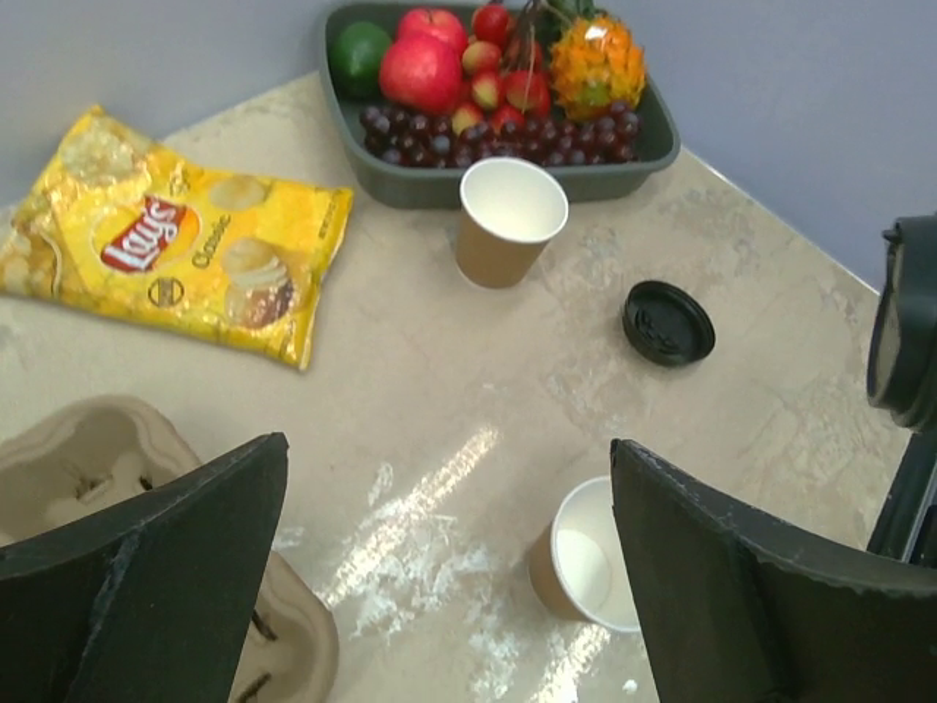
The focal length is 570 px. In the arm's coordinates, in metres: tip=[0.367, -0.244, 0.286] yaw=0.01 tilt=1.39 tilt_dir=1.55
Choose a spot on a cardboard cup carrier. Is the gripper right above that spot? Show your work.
Cardboard cup carrier: at (88, 469)
Where the gripper would land: (390, 601)
Error right in the image ≈ -0.183 m
Error up in the image ≈ 0.060 m
Image right, in the arm's axes = (cos(yaw), sin(yaw)) = (cos(0.01), sin(0.01)) = (1.000, 0.010)
Image up, in the arm's axes = (-sin(yaw), cos(yaw)) = (-0.010, 1.000)
Move = error right * image right + error up * image up = -0.183 * (1.000, 0.010) + 0.060 * (-0.010, 1.000) = (-0.184, 0.058) m
Goal = tip + move = (0.367, -0.244) + (-0.184, 0.058) = (0.183, -0.186) m
Distance to move = sqrt((-0.184)^2 + 0.058^2) = 0.193 m
Lined up (within 0.02 m)? 0.193 >= 0.02, so no
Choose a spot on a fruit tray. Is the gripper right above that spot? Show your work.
Fruit tray: at (417, 185)
Where the gripper would land: (390, 601)
Error right in the image ≈ -0.004 m
Error up in the image ≈ 0.329 m
Image right, in the arm's axes = (cos(yaw), sin(yaw)) = (cos(0.01), sin(0.01)) = (1.000, 0.010)
Image up, in the arm's axes = (-sin(yaw), cos(yaw)) = (-0.010, 1.000)
Move = error right * image right + error up * image up = -0.004 * (1.000, 0.010) + 0.329 * (-0.010, 1.000) = (-0.007, 0.329) m
Goal = tip + move = (0.367, -0.244) + (-0.007, 0.329) = (0.360, 0.085) m
Distance to move = sqrt((-0.007)^2 + 0.329^2) = 0.329 m
Lined up (within 0.02 m)? 0.329 >= 0.02, so no
